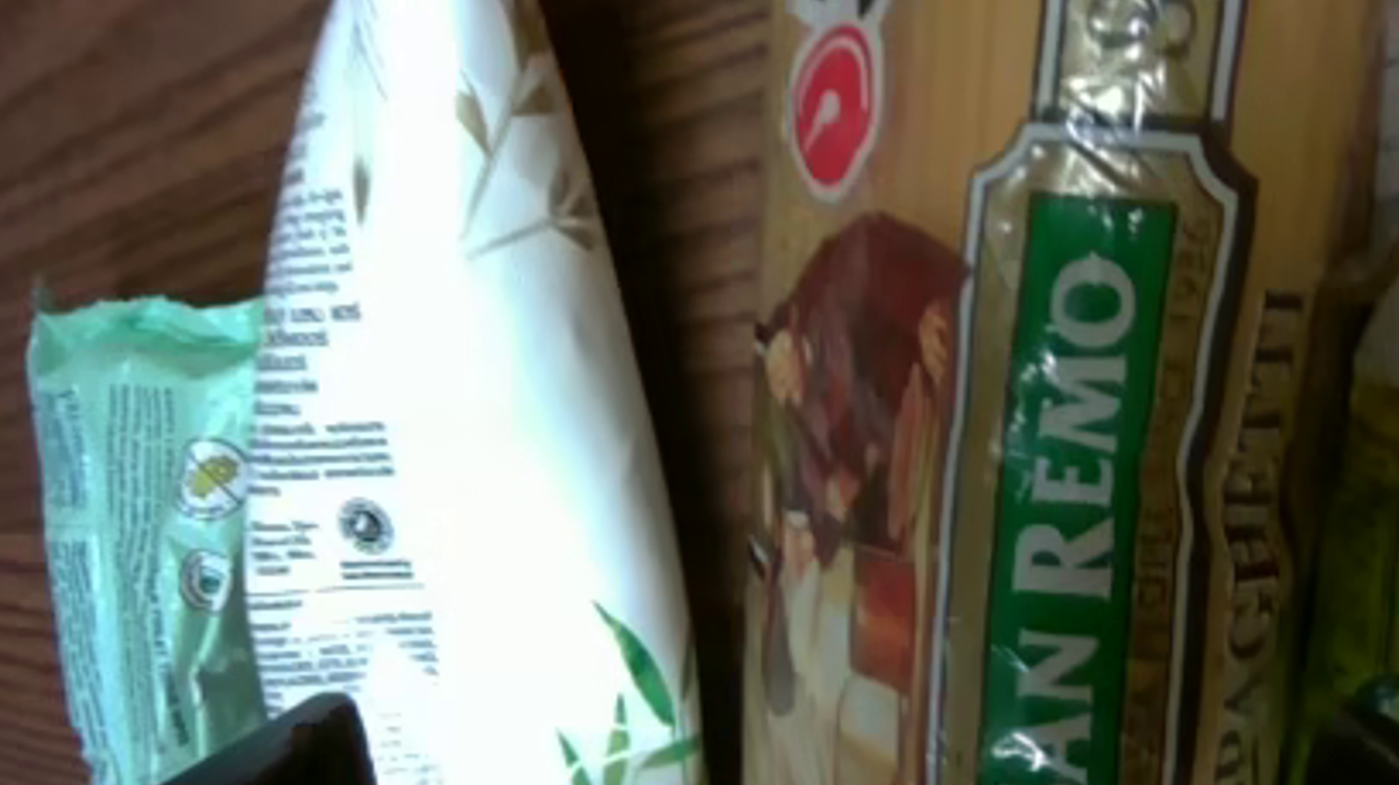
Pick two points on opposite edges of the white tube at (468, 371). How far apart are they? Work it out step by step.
True size ≈ 5.4 cm
Opposite edges: (254, 409), (629, 344)
Size in pixels = √((629 - 254)² + (409 - 344)²) = 381 px
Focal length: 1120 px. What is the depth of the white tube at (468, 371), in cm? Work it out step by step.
Distance = focal length × true size / size in pixels = 1120 × 5.4 / 381 = 15.9 cm
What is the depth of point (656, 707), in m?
0.153
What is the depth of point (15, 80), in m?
0.240
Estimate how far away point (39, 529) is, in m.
0.249
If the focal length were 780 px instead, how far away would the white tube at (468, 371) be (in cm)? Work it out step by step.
Distance = focal length × true size / size in pixels = 780 × 5.4 / 381 = 11.1 cm
